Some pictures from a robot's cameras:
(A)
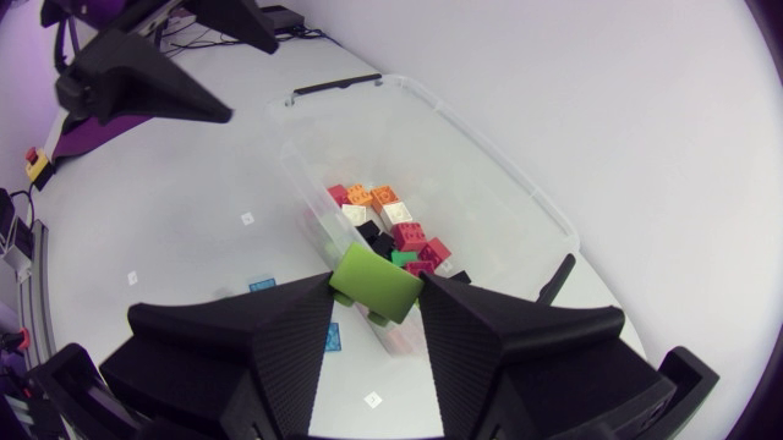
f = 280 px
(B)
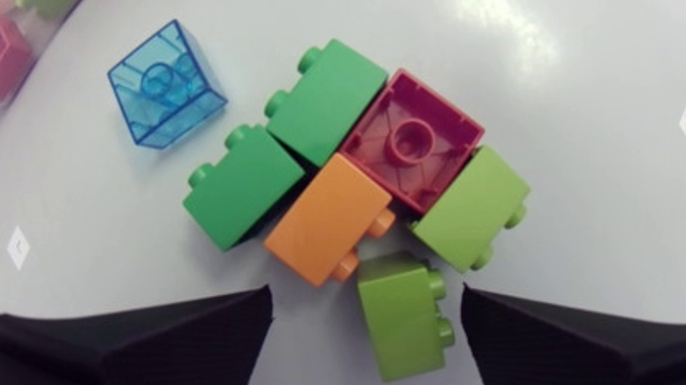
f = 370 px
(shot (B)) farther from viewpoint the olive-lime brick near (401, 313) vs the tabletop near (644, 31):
tabletop
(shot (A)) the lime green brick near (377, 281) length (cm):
3
